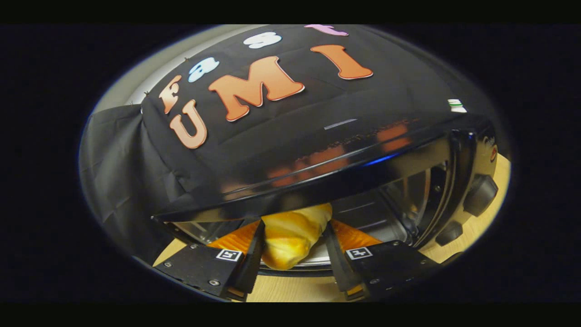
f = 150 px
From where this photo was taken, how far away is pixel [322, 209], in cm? 12.3
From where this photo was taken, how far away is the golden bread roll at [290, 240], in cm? 10.1
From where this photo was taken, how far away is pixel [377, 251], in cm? 6.0
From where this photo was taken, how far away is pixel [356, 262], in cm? 5.5
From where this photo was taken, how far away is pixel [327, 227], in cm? 11.9
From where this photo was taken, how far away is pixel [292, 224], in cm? 10.9
